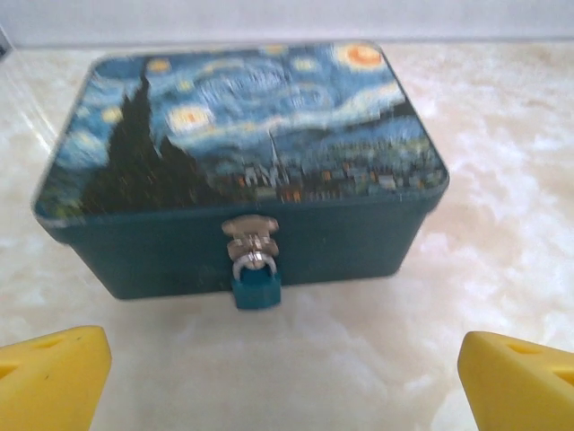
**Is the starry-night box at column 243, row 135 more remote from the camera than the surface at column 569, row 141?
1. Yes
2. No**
2.

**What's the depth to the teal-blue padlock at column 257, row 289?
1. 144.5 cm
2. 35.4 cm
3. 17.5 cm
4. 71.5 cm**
3.

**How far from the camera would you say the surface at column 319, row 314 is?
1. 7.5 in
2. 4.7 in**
1.

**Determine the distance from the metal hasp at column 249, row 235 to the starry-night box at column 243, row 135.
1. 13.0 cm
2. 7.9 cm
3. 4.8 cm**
3.

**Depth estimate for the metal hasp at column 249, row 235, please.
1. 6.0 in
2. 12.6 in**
1.

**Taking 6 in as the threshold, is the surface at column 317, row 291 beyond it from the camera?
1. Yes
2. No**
1.

